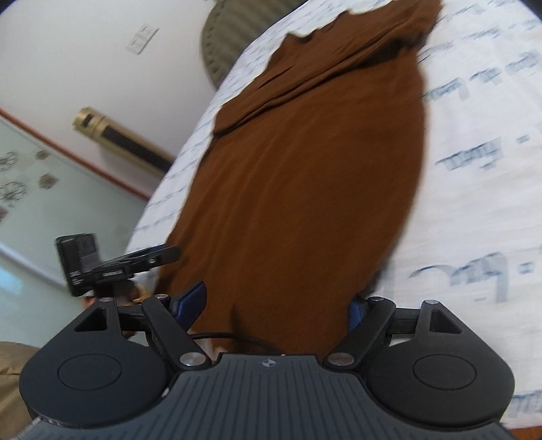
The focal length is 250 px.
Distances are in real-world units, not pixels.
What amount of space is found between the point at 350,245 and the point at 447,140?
95mm

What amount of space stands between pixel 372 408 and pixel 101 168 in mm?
1565

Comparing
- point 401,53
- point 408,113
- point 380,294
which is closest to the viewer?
point 380,294

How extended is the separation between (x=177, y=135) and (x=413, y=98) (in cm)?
132.0

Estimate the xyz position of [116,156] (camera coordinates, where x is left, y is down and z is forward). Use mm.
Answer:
(853, -392, 1204)

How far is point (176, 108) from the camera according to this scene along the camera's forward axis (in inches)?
46.10

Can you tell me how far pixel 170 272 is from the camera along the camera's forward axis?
0.330 meters

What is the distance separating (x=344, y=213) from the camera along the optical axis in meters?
0.161

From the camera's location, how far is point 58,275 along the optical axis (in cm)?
61.1

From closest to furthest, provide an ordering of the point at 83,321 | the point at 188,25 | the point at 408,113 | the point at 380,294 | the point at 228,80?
the point at 83,321, the point at 380,294, the point at 408,113, the point at 228,80, the point at 188,25

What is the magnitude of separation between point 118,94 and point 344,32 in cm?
123.0

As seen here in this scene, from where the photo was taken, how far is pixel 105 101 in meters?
1.020

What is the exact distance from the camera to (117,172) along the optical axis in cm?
125.0

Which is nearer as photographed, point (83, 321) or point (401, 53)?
point (83, 321)

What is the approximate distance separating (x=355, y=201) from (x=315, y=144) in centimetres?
8.5

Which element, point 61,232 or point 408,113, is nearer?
point 408,113

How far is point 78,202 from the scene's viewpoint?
3.014ft

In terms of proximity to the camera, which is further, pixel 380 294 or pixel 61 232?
pixel 61 232

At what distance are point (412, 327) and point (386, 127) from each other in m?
0.145

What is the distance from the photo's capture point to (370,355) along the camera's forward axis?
62 mm

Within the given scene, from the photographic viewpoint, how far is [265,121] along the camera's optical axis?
337 mm

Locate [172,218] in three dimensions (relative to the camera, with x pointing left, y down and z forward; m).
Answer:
(0.191, -0.017, 0.484)

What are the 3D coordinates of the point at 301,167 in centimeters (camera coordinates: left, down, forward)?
(-3.0, -5.2, 21.6)
